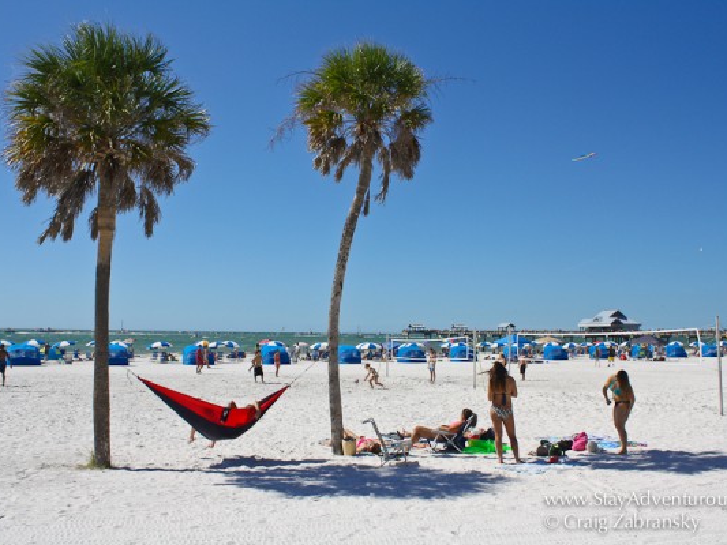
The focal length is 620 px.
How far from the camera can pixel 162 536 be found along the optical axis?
4864 mm

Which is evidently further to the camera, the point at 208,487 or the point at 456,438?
the point at 456,438

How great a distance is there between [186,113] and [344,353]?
30438 millimetres

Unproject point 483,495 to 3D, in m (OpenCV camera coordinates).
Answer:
(1.20, 2.23, 6.15)

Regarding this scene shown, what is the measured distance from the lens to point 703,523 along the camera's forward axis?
4.93m

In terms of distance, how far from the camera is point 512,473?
718cm

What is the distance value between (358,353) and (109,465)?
30.3 m

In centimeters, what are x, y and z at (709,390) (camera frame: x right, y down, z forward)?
(1046, 356, 1852)

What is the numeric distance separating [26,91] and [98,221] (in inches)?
68.7

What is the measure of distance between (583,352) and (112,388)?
45.3 metres

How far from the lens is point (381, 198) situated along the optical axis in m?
9.93

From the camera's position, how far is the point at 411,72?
8759mm

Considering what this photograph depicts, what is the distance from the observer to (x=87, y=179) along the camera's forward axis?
27.1 feet

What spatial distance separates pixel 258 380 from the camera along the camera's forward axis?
24.3m

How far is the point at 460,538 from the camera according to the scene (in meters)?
4.77

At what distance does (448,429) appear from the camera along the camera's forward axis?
29.4 feet

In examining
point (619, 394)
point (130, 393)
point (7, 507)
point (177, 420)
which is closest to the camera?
point (7, 507)

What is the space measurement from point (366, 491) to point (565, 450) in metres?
3.41

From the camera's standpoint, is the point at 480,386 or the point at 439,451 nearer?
the point at 439,451

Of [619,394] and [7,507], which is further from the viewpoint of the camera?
[619,394]

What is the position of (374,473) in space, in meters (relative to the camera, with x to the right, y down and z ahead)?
(0.13, 2.42, 7.41)

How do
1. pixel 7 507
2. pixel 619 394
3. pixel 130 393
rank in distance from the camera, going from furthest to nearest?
1. pixel 130 393
2. pixel 619 394
3. pixel 7 507

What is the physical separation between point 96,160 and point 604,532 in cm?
708
